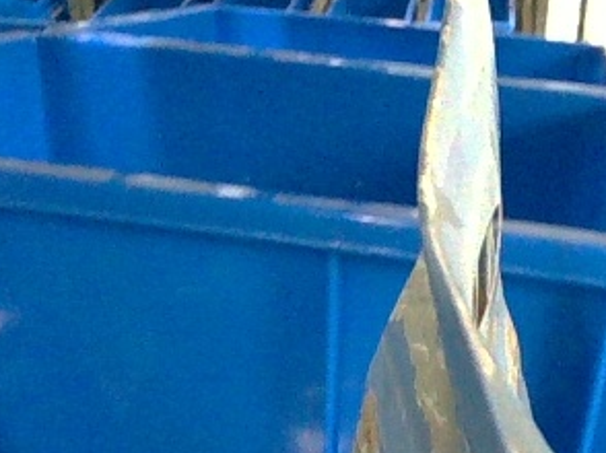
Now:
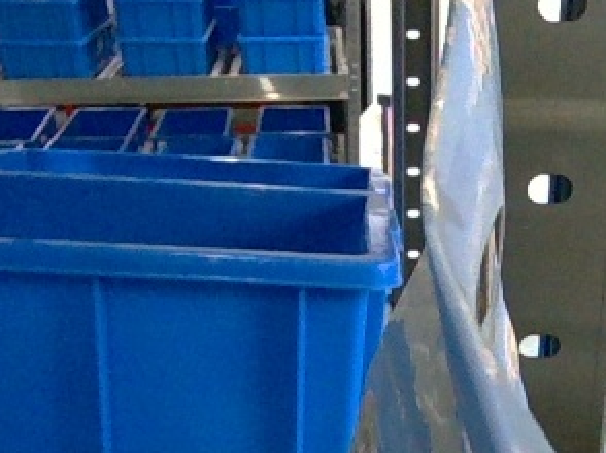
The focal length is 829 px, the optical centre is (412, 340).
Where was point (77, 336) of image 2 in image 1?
[297, 322]
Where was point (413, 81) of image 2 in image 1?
out of view
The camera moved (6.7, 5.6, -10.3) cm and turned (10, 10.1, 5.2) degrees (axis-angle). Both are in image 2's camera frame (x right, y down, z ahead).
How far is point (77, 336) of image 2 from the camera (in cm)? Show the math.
Match in image 1: (297, 322)
Lens distortion: small
With the camera's turn undone = (297, 322) rotated by (-10, -10.1, -5.2) degrees = (146, 488)
Parallax in y = 488 − 336 = 152 px
Pixels from centre = 488 − 340 = 148 px
Depth = (focal length × move down − pixels from centre × move ahead) / parallax = (829 × 5.6 − 148 × (-10.3)) / 152 = (4642.4 − (-1524.4)) / 152 = 6166.8 / 152 = 40.6 cm
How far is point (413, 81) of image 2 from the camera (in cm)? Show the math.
Match in image 1: out of view, so can't triangulate
Depth ≈ 83.0 cm
